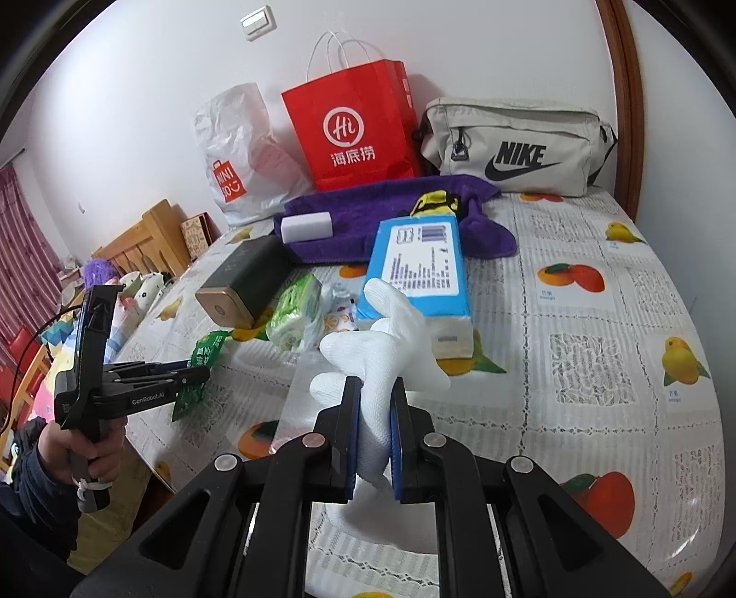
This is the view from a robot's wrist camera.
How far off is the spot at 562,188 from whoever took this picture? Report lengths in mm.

About 389 mm.

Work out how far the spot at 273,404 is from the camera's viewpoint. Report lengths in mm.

Approximately 243 mm.

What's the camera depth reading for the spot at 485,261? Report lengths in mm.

Roughly 319 mm.

